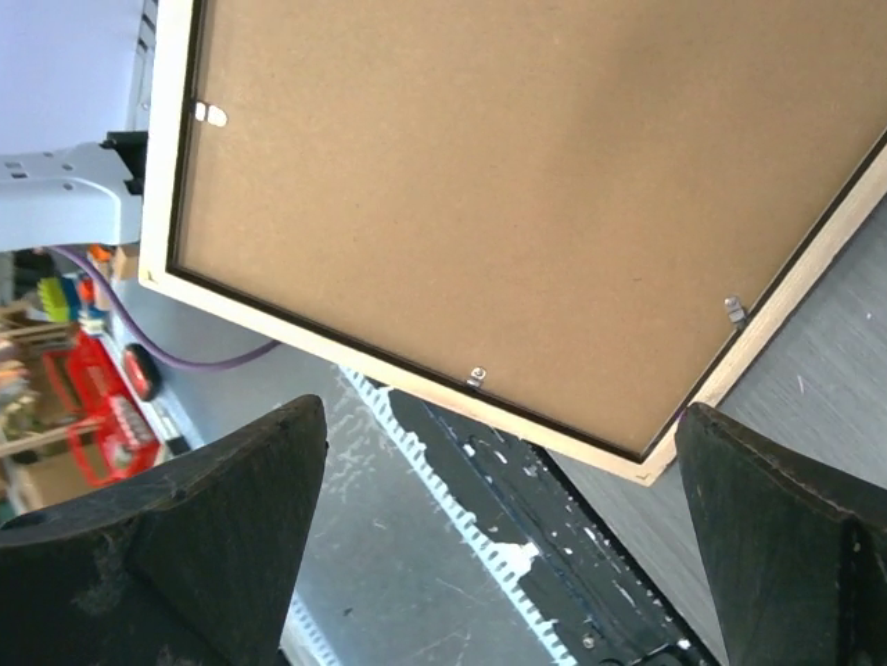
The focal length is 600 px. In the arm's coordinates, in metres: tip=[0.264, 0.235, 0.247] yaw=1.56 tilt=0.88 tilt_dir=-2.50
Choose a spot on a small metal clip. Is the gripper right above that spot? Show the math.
Small metal clip: at (738, 315)
Going straight down, the gripper lands at: (739, 307)
Offset right in the picture: about -0.001 m
Offset up in the picture: about -0.005 m
Picture right, in the arm's axes = (cos(yaw), sin(yaw)) = (cos(1.56), sin(1.56)) = (0.011, 1.000)
Picture up, in the arm's axes = (-sin(yaw), cos(yaw)) = (-1.000, 0.011)
Move = offset right * picture right + offset up * picture up = -0.001 * (0.011, 1.000) + (-0.005) * (-1.000, 0.011) = (0.005, -0.001) m
Goal = tip + move = (0.264, 0.235) + (0.005, -0.001) = (0.269, 0.234) m
Distance to move = sqrt(0.005^2 + (-0.001)^2) = 0.005 m
Lined up (within 0.02 m)? 0.005 < 0.02, so yes
